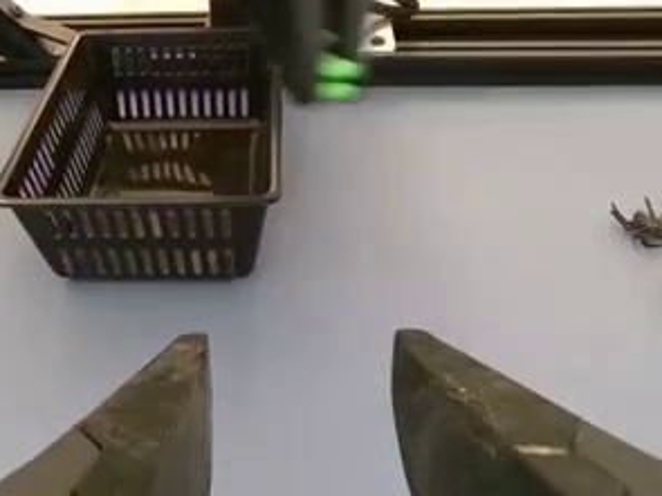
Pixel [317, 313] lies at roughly 29.9 centimetres from the camera.
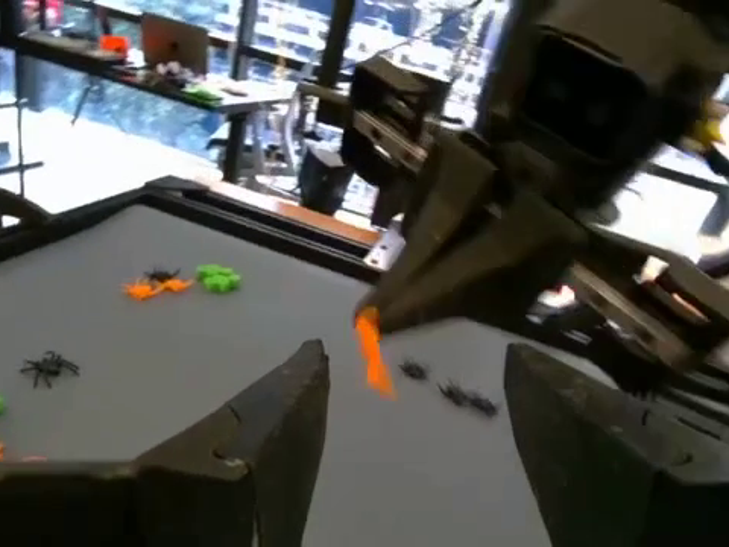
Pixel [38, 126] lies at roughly 301.5 centimetres from the camera.
